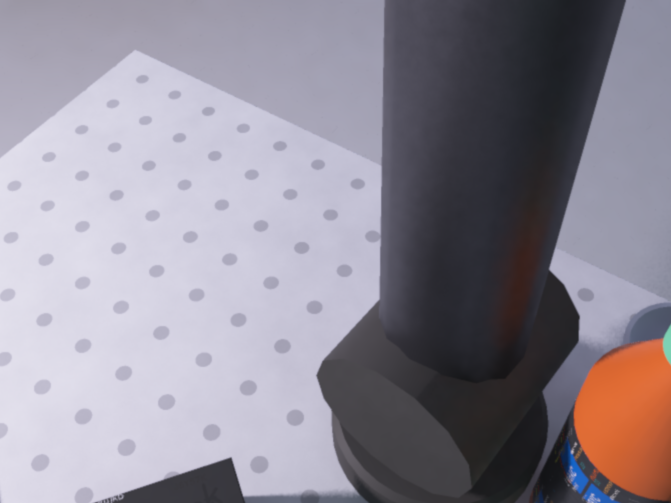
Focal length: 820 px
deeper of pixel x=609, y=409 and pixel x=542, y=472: Pixel x=542, y=472
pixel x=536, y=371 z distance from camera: 16 in
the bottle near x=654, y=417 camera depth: 14 in
